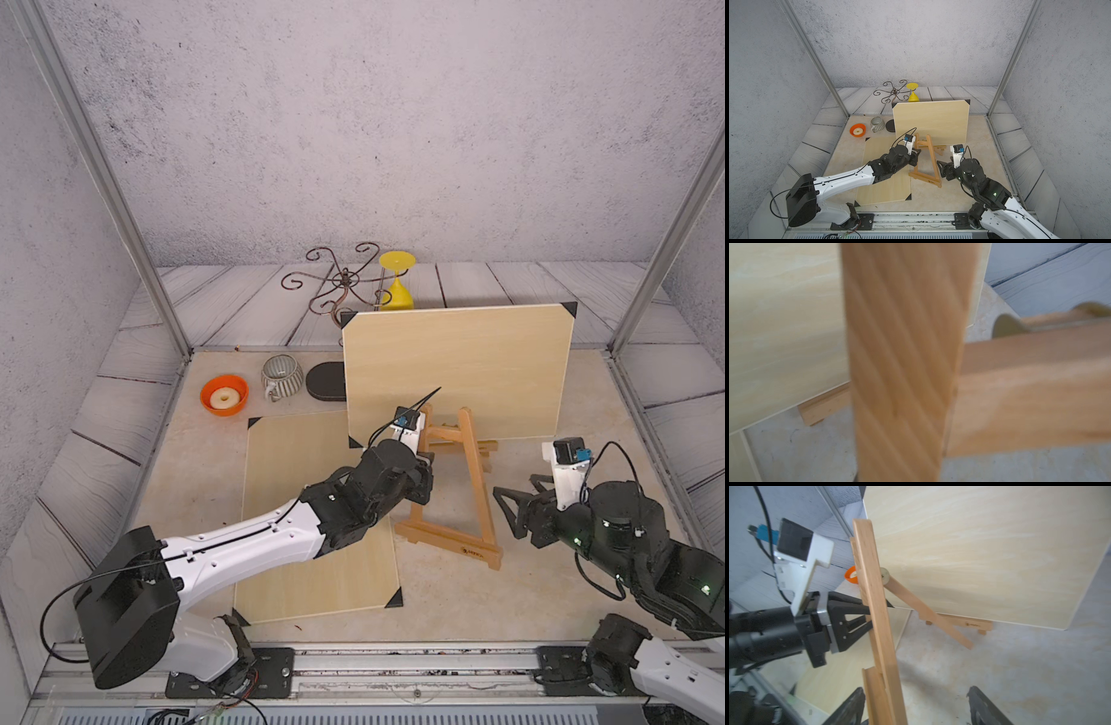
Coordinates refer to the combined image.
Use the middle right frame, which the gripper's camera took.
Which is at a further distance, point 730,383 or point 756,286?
point 730,383

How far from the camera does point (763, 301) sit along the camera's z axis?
0.492 feet

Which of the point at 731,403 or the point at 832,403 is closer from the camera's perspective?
the point at 731,403

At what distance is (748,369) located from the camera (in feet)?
0.556

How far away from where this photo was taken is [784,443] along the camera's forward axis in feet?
0.796

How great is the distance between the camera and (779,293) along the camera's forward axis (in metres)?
0.155

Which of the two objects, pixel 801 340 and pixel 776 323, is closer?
pixel 776 323

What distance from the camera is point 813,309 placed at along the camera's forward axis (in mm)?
184

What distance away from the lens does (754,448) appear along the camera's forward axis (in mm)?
228

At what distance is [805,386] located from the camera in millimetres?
227

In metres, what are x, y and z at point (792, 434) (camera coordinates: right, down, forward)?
(-0.155, 0.083, 0.251)

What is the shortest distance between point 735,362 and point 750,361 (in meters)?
0.011

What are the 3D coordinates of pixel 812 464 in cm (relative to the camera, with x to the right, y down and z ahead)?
(-12.6, 11.1, 24.6)

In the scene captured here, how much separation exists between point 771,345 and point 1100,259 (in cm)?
64.1

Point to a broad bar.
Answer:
(904, 313)

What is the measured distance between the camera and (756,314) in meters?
0.150

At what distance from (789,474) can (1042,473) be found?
34.9cm

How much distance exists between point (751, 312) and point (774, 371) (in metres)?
0.060
